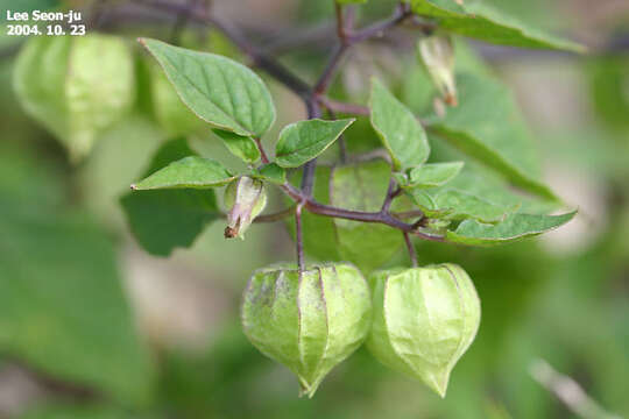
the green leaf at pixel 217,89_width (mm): 13
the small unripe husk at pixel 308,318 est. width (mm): 25
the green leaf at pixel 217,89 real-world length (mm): 31
